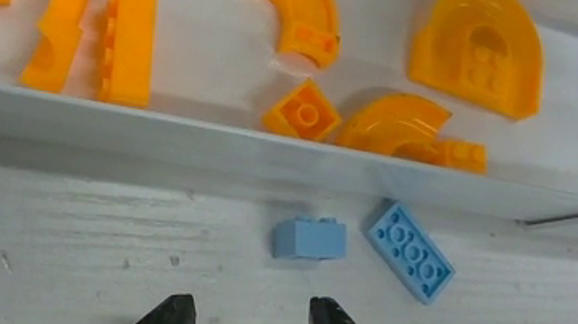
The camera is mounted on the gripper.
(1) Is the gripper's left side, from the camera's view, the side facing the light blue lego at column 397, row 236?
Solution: No.
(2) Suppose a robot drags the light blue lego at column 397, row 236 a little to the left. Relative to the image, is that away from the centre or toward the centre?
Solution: Toward the centre.
